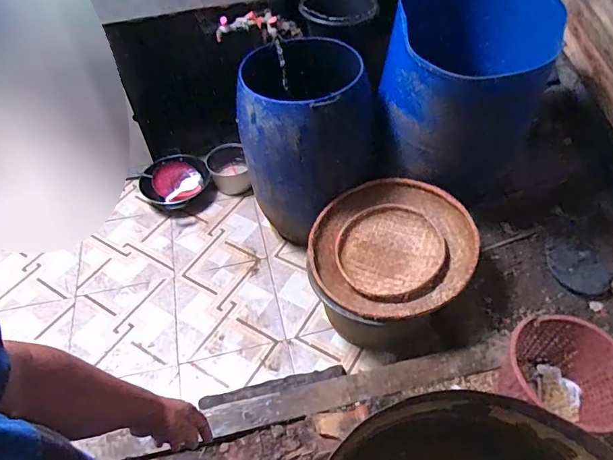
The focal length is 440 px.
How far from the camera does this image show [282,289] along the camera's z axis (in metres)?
1.79

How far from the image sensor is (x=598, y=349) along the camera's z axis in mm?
1232

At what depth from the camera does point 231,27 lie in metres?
1.71

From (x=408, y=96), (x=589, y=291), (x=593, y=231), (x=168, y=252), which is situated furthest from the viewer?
(x=168, y=252)

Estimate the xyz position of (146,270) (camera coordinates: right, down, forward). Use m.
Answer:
(-0.686, 0.172, 1.862)

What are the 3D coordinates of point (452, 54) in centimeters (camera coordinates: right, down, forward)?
(52.4, -63.0, 158.9)

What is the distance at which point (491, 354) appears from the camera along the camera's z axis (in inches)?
54.58

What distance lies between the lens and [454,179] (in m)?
1.67

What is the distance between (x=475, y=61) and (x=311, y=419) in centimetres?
130.5

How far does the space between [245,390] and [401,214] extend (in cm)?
82.0

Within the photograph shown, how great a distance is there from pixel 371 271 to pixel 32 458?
4.328 ft

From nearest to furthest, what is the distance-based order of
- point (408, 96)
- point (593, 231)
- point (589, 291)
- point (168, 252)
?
point (408, 96), point (589, 291), point (593, 231), point (168, 252)

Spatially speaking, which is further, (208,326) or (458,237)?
(208,326)

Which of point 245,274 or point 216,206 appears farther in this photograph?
point 216,206

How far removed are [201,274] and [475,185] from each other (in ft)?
3.81

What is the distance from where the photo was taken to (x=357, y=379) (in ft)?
4.54

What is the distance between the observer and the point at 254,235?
1989mm

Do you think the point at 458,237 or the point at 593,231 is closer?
the point at 458,237

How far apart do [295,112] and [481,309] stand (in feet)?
3.08

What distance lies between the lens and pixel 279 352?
161.4 cm

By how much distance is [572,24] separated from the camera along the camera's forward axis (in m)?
1.78

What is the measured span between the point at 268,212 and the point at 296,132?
2.186 feet

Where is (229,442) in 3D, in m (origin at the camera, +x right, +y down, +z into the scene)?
(-0.228, 0.627, 1.293)
